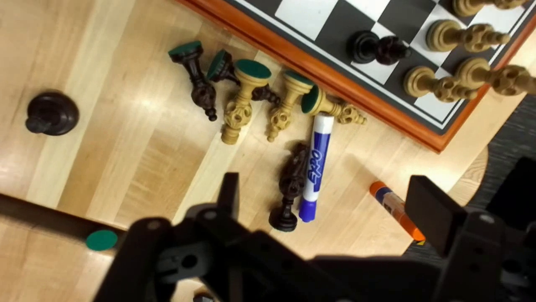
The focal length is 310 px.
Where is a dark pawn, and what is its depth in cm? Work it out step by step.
Pixel: (53, 113)
Edges: (50, 135), (56, 91)
Size in the image = √((56 - 50)² + (135 - 91)²) = 44 px
Real size ≈ 3.6 cm
Depth = focal length · real size / size in the image = 310 · 3.6 / 44 = 25.4 cm
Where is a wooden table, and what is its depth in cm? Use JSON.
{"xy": [159, 163], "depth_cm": 29.1}
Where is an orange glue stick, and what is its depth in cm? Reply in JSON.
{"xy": [395, 209], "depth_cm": 30.4}
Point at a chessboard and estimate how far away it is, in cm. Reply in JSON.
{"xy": [403, 121], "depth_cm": 30.2}
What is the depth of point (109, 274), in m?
0.084
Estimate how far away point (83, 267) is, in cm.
31.7
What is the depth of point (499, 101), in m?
0.336
